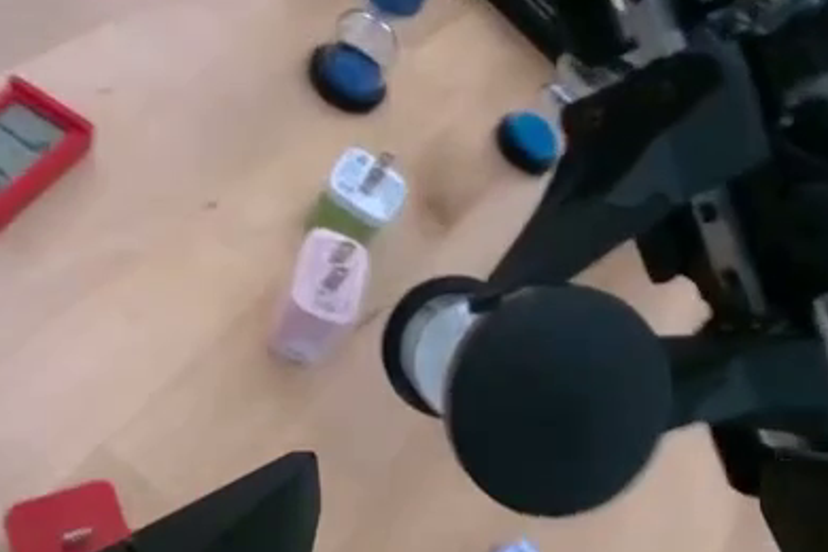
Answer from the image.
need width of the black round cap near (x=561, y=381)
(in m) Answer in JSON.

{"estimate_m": 0.045}

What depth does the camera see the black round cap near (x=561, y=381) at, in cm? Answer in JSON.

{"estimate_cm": 13.5}

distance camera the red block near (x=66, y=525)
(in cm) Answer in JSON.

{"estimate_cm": 19.1}

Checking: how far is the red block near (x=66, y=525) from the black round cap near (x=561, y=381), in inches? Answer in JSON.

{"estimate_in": 5.9}

